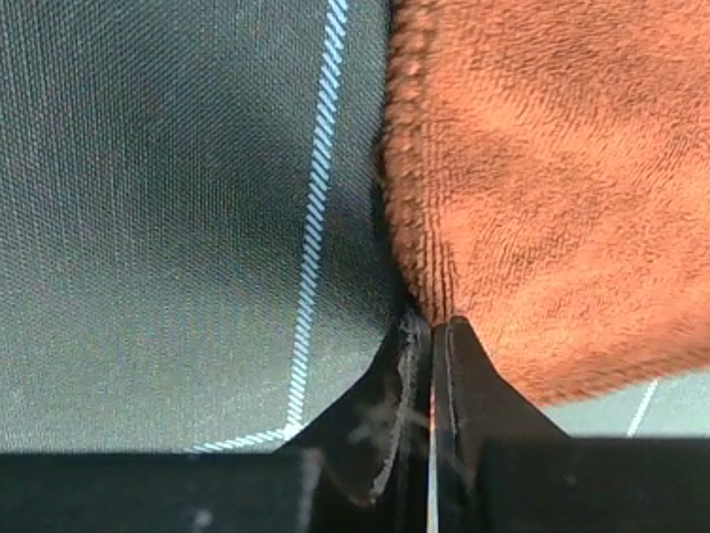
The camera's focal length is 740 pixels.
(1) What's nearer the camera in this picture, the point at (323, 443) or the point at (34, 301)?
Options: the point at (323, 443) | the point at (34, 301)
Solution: the point at (323, 443)
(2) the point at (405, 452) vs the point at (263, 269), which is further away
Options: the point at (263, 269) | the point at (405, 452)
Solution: the point at (263, 269)
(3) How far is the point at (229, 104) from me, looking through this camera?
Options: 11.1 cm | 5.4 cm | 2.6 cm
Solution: 11.1 cm
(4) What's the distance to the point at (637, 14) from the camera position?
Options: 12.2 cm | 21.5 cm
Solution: 12.2 cm
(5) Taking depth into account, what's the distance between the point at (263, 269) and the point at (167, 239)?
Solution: 1.8 cm
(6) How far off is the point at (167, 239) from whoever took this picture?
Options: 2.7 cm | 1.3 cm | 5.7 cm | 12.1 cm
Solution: 12.1 cm
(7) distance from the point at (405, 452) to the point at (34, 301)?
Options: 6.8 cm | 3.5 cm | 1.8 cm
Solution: 6.8 cm
